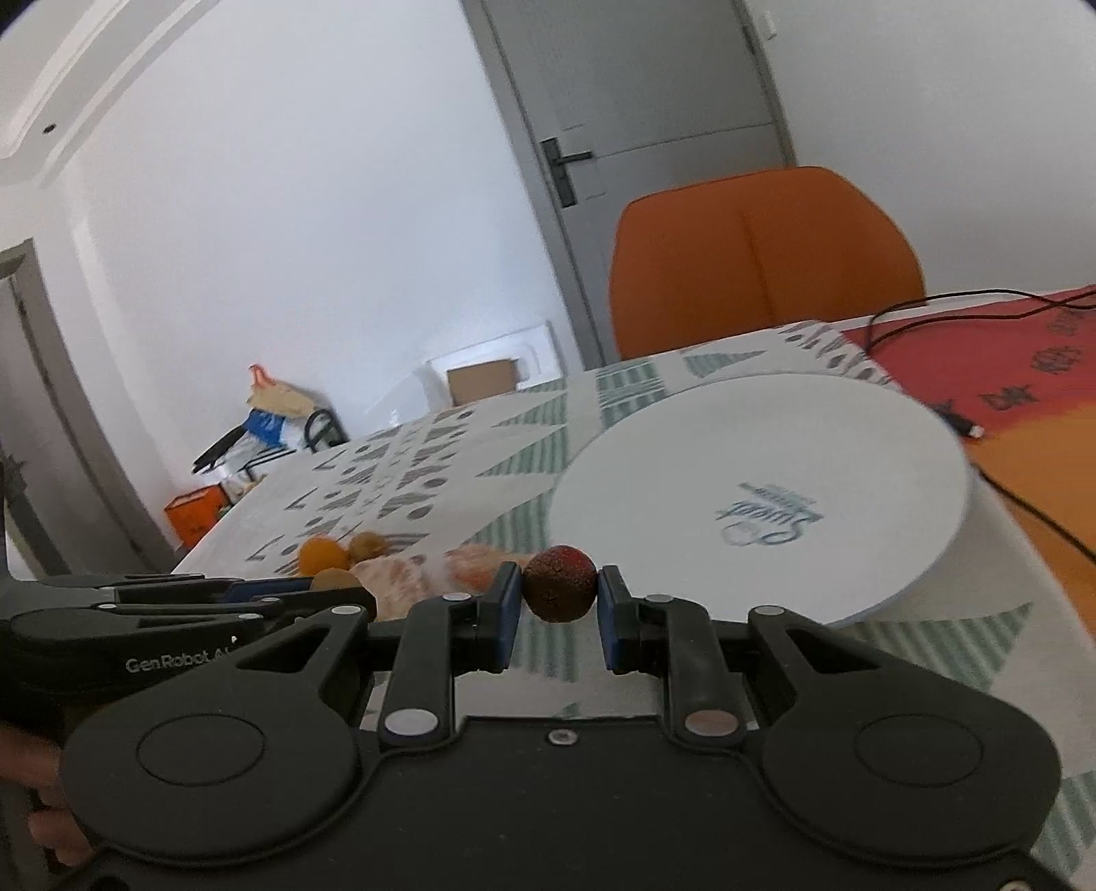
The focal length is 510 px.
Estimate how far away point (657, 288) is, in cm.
67.3
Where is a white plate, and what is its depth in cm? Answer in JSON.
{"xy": [805, 493], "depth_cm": 24.8}
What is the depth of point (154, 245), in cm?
158.4
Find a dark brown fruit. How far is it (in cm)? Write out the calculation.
Pixel: (561, 576)
Endpoints: (559, 545), (559, 622)
Apparent size = 622 − 545 = 77 px
Actual size ≈ 2.0 cm
Depth = focal length × actual size / apparent size = 510 × 2.0 / 77 = 13.2 cm
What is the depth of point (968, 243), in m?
0.689
